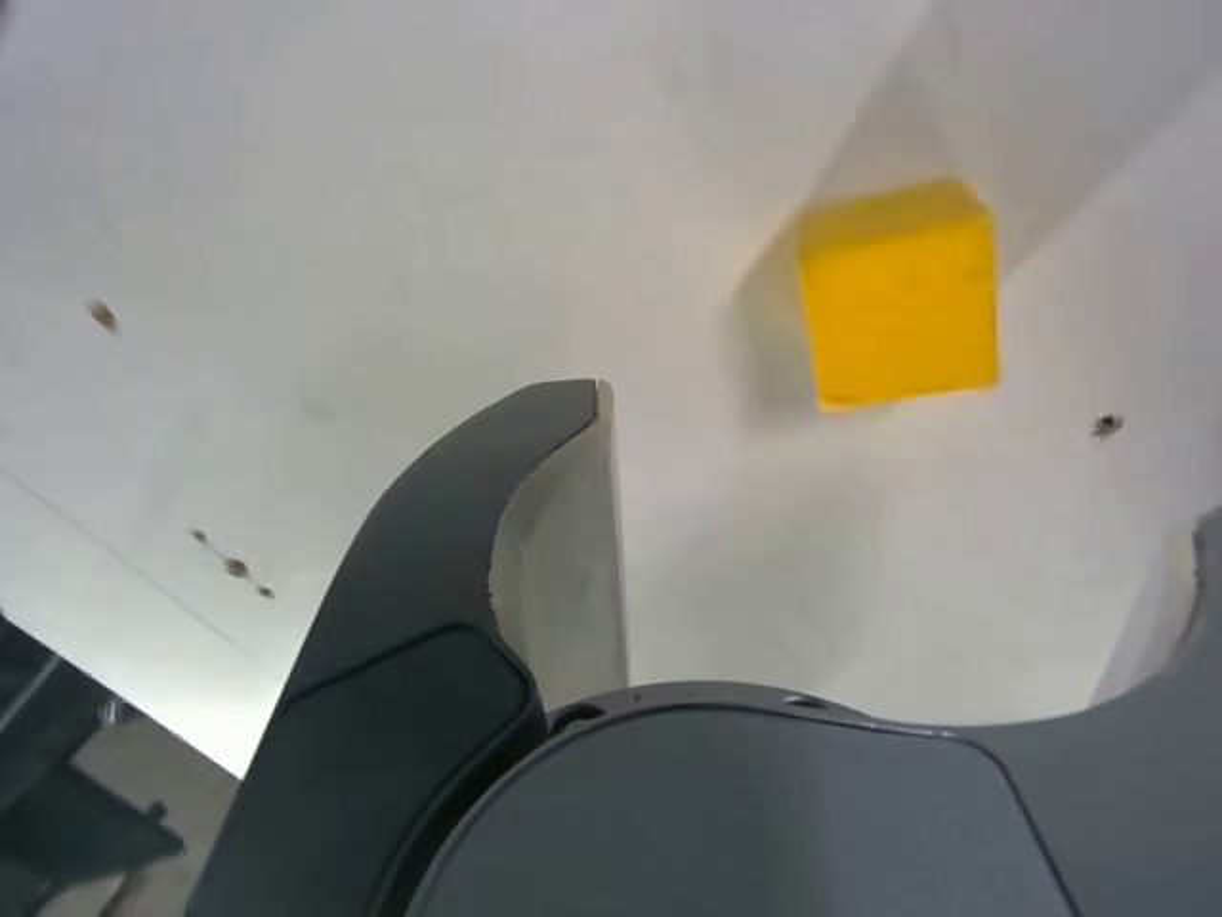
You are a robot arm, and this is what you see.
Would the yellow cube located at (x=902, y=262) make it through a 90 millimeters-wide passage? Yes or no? yes
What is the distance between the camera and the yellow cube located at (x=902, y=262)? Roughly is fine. 6 inches
